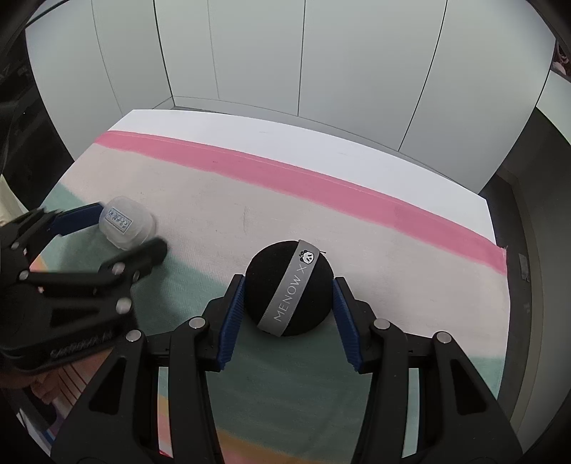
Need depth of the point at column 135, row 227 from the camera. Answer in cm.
13 cm, roughly.
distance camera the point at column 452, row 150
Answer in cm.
Its depth is about 64 cm.
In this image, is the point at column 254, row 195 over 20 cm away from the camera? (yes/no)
no
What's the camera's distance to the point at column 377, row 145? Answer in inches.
32 in from the camera.
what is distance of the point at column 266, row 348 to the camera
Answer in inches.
Maybe 4 in.
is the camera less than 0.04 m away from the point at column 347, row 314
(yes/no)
no
